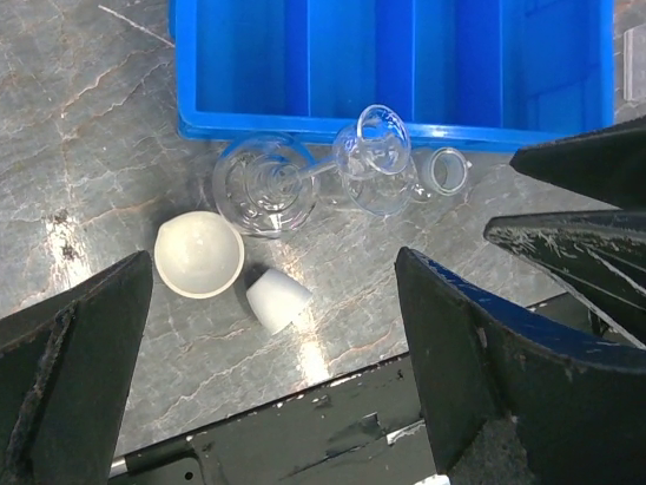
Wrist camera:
Q1. Across, is the small white cup at (x=278, y=297) bigger than 54 millimetres? Return a boolean.
A1. false

Q2. Determine the distance from the small white cup at (x=278, y=297) to the white bowl at (x=197, y=247).
A2. About 71 millimetres.

